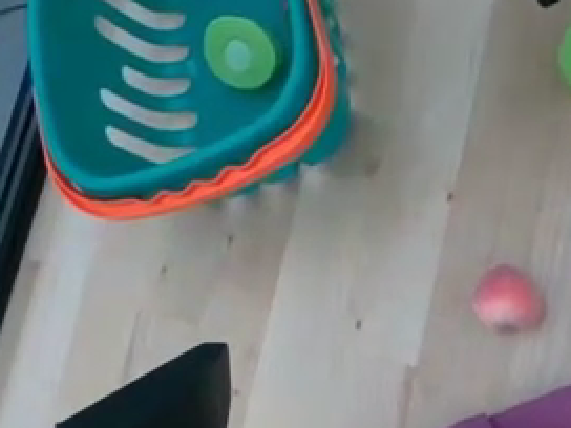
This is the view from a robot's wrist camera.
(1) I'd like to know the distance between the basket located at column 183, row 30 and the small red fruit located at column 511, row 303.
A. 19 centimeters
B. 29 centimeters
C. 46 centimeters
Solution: B.
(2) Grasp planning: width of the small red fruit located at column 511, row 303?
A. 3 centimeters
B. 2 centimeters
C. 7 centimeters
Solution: A.
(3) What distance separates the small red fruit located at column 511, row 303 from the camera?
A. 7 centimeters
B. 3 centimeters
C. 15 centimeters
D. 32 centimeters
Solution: D.
